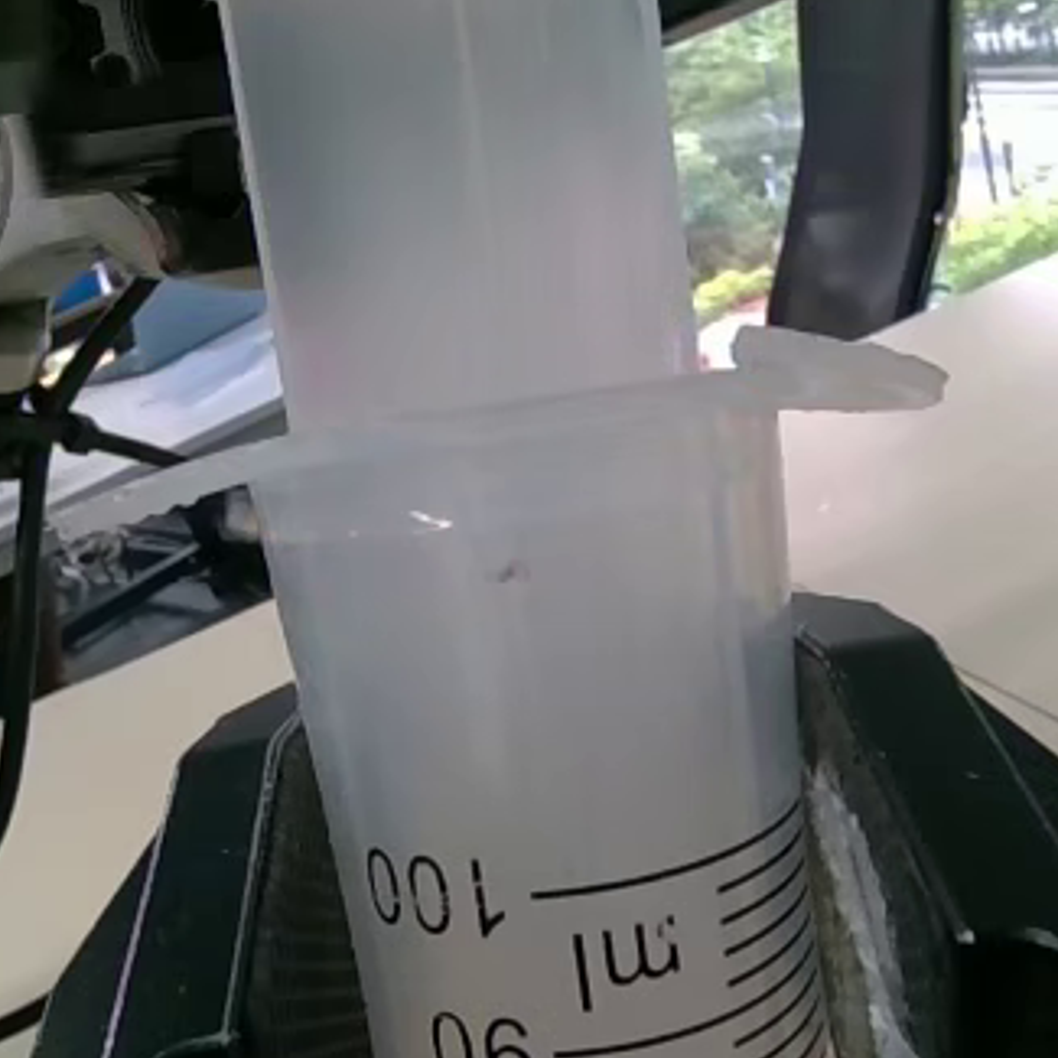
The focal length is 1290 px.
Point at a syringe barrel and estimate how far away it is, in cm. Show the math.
Location: (441, 14)
Endpoints: (246, 145), (667, 101)
Size in pixels = sqrt((667 - 246)^2 + (145 - 101)^2) = 423 px
Actual size: about 2.6 cm
Depth = focal length * actual size / size in pixels = 1290 * 2.6 / 423 = 7.9 cm
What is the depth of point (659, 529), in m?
0.073
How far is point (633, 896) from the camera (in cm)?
7.5
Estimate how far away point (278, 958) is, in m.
0.066
